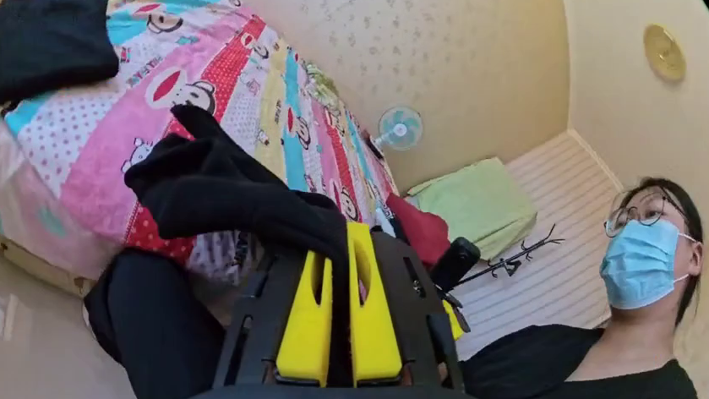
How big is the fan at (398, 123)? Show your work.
Actual span ≈ 37.4 cm
Edges: (398, 106), (398, 150)
Apparent span = 150 − 106 = 44 px
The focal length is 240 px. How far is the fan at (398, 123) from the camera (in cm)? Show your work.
Distance from the camera = focal length × actual span / apparent span = 240 × 37.4 / 44 = 204.0 cm
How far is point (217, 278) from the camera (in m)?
0.403
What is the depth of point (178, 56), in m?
0.473
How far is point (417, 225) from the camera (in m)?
0.933
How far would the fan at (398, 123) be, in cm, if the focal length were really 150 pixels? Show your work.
Distance from the camera = focal length × actual span / apparent span = 150 × 37.4 / 44 = 127.5 cm
